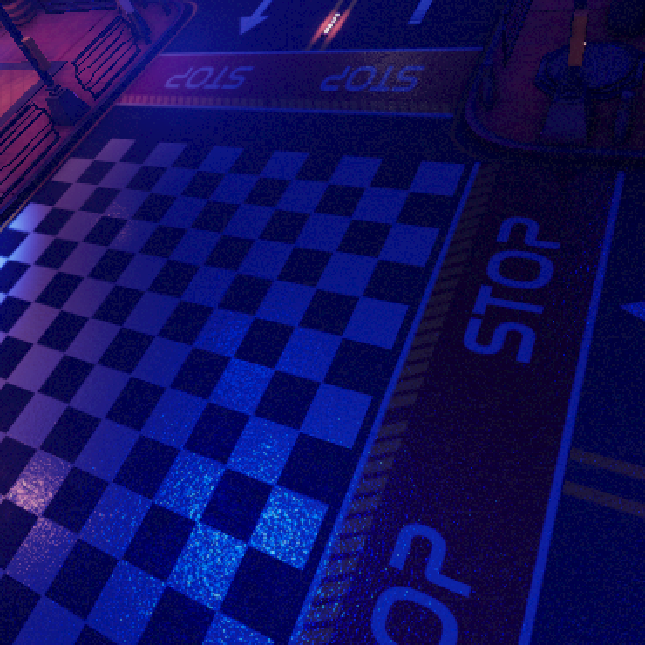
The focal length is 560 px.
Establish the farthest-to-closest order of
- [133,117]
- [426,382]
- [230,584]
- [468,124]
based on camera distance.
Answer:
[133,117] → [468,124] → [426,382] → [230,584]

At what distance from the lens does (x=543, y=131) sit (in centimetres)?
1079

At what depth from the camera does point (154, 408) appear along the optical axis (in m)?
9.87

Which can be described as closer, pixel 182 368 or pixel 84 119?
pixel 182 368

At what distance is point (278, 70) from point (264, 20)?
327 cm

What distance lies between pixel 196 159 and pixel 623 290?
10.0m

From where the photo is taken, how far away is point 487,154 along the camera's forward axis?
11.4 meters

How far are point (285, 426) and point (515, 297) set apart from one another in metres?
4.35

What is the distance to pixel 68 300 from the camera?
12.1 m

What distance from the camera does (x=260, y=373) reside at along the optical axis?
32.0ft

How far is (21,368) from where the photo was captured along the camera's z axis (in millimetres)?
11248

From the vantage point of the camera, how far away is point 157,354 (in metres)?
10.6

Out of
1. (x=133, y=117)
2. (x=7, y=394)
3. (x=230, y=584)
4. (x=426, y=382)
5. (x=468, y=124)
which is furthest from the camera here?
(x=133, y=117)

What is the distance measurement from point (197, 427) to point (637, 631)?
21.6 ft

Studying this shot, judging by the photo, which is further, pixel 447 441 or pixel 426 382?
pixel 426 382

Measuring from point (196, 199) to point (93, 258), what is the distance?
274 centimetres

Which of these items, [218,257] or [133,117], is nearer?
[218,257]

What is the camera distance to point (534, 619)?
6.82 m

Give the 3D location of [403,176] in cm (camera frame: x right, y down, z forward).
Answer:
(168, -308, 1166)

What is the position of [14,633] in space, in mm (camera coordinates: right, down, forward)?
(-4534, 4550, 8212)

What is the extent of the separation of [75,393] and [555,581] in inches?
335

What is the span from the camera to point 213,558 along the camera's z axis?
8135 mm

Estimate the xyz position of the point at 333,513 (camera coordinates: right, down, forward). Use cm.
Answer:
(14, 271, 809)
